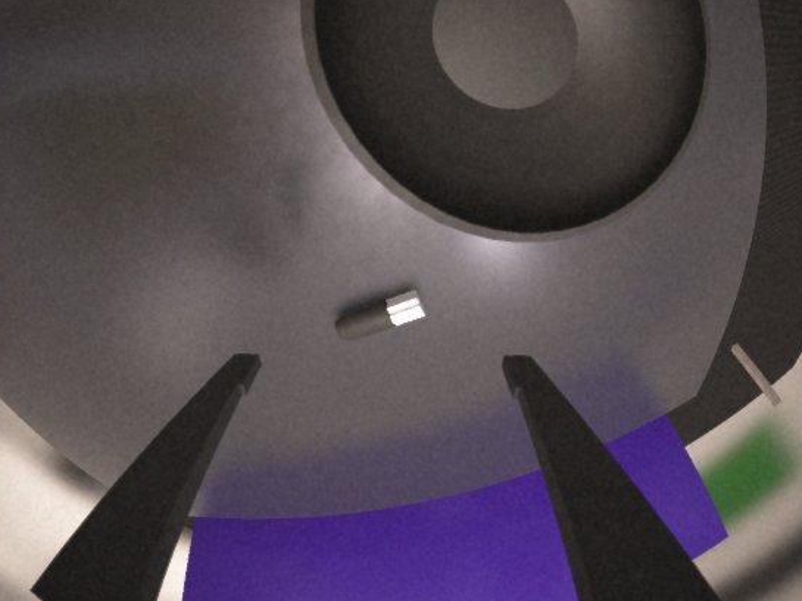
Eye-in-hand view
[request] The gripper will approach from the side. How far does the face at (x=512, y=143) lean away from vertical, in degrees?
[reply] ~57°
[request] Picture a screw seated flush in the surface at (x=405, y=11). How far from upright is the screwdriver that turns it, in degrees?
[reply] ~31°
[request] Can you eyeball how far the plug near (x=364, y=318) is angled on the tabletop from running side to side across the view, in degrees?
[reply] ~22°
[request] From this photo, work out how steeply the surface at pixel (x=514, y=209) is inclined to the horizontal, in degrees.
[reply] ~63°
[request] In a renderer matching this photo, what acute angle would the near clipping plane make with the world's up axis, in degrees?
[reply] ~52°
